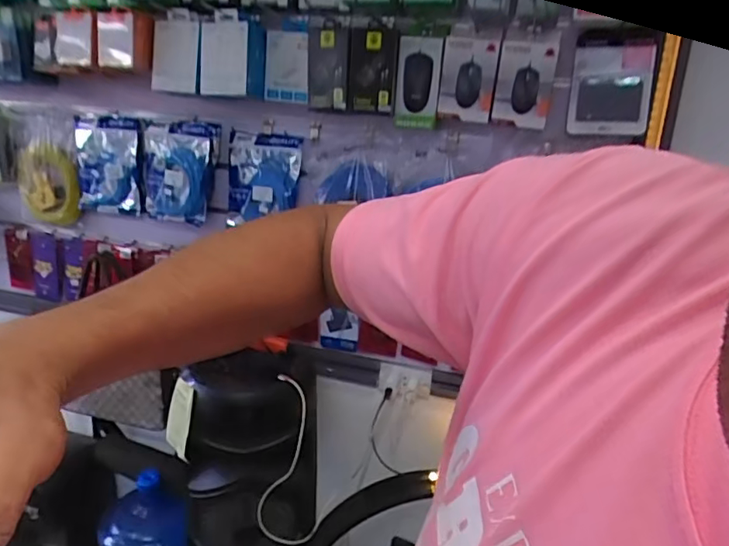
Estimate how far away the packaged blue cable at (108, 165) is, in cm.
125.1
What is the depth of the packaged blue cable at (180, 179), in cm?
121.6
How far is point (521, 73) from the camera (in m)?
0.970
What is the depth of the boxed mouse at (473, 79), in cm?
104.2
